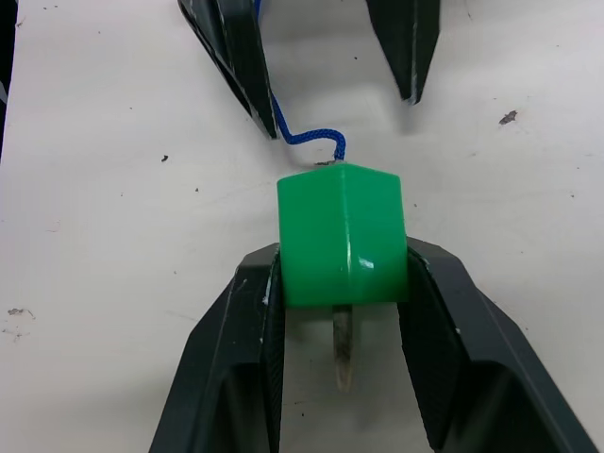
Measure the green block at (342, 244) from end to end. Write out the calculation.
Real size ≈ 2.9 cm
Opposite edges: (338, 163), (346, 303)
Size in the image = √((346 − 338)² + (303 − 163)²) = 140 px
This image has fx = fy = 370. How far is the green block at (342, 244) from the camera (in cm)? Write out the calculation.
Distance = focal length × real size / size in the image = 370 × 2.9 / 140 = 7.7 cm
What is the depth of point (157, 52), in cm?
12.5
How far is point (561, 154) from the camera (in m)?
0.107
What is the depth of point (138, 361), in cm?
9.0
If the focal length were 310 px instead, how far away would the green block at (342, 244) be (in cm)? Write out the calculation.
Distance = focal length × real size / size in the image = 310 × 2.9 / 140 = 6.4 cm
